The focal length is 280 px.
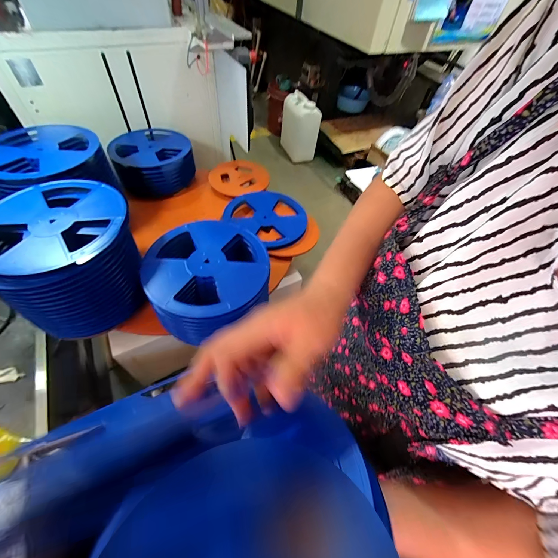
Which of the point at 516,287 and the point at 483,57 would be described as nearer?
the point at 516,287

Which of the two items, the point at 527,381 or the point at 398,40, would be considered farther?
the point at 398,40

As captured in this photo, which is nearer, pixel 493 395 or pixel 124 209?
pixel 493 395

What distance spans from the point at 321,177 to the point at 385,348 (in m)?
1.941

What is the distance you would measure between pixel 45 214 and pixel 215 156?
0.950 metres

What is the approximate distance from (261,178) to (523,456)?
1210 mm

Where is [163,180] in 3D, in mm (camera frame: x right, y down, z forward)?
(-458, -391, 1092)

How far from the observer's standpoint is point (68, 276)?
603 millimetres

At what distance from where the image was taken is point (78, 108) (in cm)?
124.2

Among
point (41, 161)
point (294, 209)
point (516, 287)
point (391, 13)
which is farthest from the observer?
point (391, 13)

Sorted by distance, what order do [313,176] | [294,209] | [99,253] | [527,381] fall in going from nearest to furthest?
[527,381], [99,253], [294,209], [313,176]

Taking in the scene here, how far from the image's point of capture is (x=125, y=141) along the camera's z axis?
110.3 centimetres

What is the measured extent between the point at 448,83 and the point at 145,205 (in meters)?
1.948

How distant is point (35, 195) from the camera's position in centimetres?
70.0

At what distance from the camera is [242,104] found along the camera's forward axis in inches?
42.86

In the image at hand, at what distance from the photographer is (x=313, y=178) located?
1992 mm

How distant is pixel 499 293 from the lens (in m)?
0.203

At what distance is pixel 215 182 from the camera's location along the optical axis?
1174mm

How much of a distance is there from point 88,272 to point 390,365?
66.2 centimetres

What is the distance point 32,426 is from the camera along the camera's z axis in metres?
0.715

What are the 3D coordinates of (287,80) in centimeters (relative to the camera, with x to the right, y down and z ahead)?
(6.0, -147.4, 205.2)

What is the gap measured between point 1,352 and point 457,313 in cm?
106.5

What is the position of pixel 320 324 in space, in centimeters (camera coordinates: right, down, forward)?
(3.5, 3.8, 23.5)
